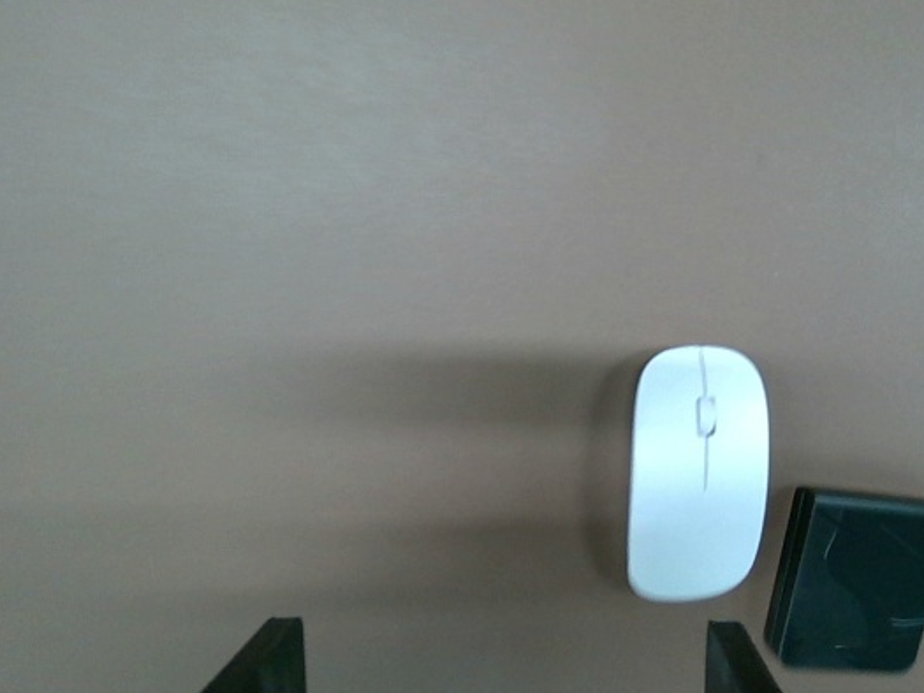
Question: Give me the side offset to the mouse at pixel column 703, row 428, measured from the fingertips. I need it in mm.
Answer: 73 right

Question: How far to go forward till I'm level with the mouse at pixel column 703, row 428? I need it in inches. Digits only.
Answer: 4.6

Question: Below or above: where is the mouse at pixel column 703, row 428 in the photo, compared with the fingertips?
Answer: above

